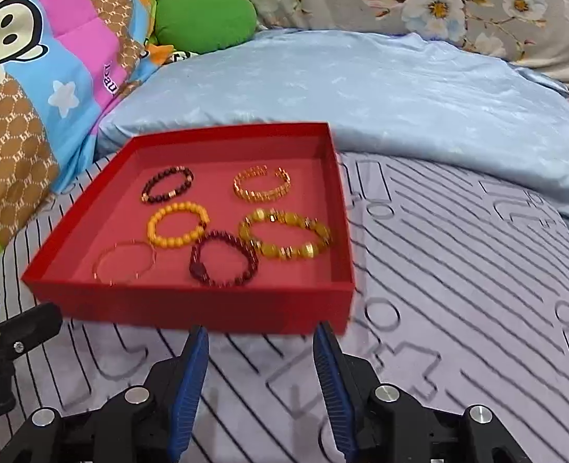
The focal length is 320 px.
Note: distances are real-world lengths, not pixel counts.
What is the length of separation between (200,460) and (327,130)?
0.32 metres

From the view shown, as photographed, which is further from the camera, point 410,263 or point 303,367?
point 410,263

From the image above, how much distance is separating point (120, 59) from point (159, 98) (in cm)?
16.4

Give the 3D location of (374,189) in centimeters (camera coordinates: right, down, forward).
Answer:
(9.3, -4.4, 32.6)

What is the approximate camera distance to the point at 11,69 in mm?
301

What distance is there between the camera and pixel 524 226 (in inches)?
10.90

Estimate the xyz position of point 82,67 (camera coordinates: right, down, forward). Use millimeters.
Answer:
(-332, -286, 415)

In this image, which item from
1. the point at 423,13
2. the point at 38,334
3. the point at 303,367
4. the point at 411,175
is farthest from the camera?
the point at 423,13

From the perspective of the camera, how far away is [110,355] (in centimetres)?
19.1

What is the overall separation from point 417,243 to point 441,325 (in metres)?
0.08

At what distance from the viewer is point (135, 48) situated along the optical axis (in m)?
0.59

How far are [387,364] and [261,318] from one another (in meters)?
0.09

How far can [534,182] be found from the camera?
0.33 metres

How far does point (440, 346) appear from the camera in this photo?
189mm

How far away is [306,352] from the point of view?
0.19m

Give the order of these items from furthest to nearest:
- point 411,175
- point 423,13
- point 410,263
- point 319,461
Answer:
1. point 423,13
2. point 411,175
3. point 410,263
4. point 319,461

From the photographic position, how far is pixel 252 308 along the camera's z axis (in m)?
0.18

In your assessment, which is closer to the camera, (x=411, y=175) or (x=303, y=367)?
(x=303, y=367)

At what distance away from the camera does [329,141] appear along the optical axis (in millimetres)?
321

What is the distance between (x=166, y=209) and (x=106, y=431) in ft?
0.90

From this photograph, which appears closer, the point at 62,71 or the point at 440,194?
the point at 440,194

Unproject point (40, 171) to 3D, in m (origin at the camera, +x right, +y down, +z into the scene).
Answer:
(-0.337, -0.091, 0.354)

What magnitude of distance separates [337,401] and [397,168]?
0.32m
